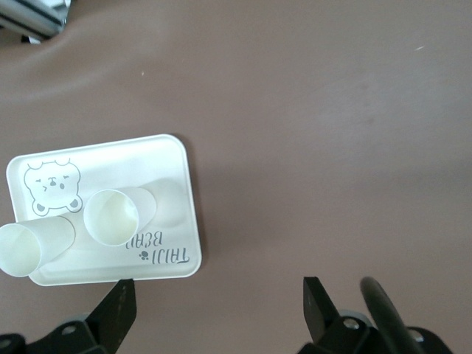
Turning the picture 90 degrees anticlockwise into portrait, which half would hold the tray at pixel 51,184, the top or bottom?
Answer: bottom
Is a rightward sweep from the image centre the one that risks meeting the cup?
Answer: no
